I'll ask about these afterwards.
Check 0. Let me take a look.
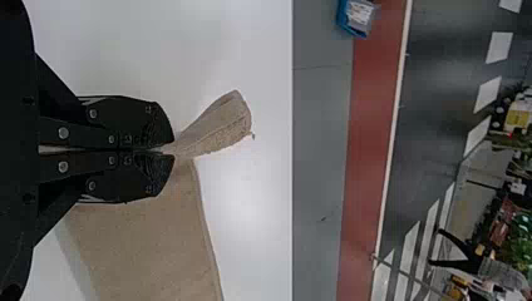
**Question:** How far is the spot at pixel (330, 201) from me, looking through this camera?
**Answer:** 2.30 m

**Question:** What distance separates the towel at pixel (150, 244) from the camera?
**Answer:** 0.38 m

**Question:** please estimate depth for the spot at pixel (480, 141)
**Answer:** 6.43 m

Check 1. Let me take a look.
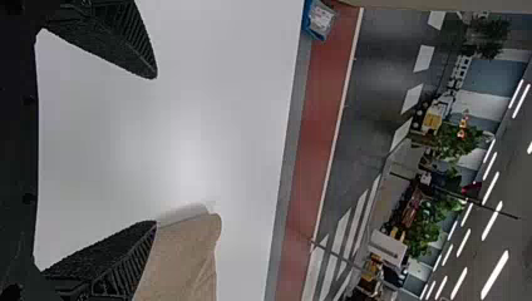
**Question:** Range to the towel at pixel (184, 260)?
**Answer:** 0.41 m

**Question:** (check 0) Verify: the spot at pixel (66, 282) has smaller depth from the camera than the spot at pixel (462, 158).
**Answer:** yes

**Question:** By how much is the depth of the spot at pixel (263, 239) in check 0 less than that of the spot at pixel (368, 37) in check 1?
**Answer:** 2.46 m

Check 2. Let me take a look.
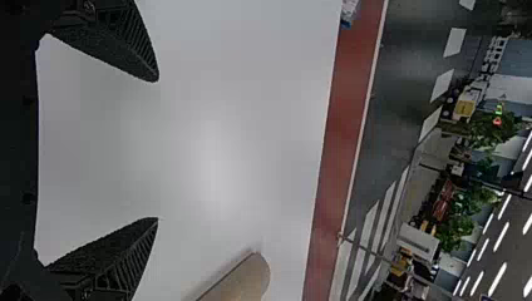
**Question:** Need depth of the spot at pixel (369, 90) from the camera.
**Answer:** 2.86 m

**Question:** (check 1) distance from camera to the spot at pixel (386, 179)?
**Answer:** 6.74 m

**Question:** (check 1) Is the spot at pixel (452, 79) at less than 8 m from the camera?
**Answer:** no

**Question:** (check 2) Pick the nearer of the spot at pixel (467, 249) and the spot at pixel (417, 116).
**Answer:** the spot at pixel (417, 116)

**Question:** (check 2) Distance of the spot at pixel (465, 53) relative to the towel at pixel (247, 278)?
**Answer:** 9.12 m

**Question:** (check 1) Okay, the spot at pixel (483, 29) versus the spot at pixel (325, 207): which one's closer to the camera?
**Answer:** the spot at pixel (325, 207)

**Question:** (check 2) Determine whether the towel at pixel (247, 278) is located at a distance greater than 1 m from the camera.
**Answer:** no

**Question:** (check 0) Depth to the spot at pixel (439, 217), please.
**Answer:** 5.41 m

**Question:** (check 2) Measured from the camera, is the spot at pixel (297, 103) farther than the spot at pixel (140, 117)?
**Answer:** yes

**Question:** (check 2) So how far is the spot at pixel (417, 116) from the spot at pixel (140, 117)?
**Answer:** 5.79 m

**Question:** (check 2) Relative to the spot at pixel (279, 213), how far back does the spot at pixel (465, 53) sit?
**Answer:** 6.73 m

